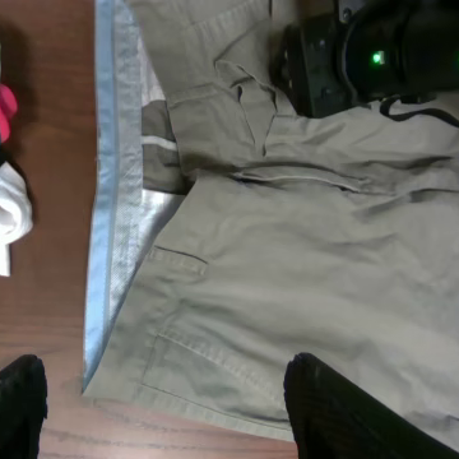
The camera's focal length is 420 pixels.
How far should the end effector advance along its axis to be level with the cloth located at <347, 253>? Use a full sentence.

The forward offset of the cloth located at <347, 253> from the gripper's fingertips along the approach axis is 266 millimetres.

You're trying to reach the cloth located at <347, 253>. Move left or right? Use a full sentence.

Compared with the jaws, the cloth located at <347, 253> is off to the right.

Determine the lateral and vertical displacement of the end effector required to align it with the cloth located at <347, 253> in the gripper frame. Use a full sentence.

The in-plane displacement from the gripper axis to the cloth located at <347, 253> amounts to 167 millimetres right and 117 millimetres down.

